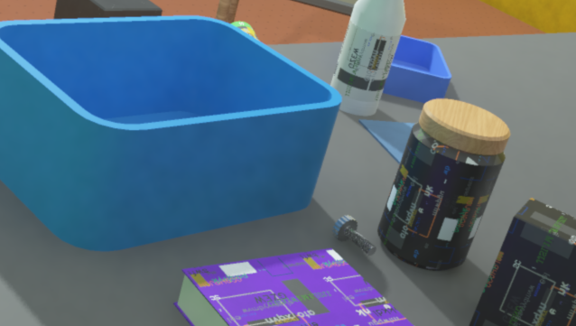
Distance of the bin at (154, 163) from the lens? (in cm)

62.1 cm

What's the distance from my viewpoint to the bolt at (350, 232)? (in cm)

71.6 cm

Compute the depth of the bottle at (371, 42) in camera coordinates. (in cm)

92.8 cm

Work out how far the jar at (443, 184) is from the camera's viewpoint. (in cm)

68.5 cm

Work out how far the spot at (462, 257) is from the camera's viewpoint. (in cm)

72.4 cm

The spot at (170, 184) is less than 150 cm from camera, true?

yes

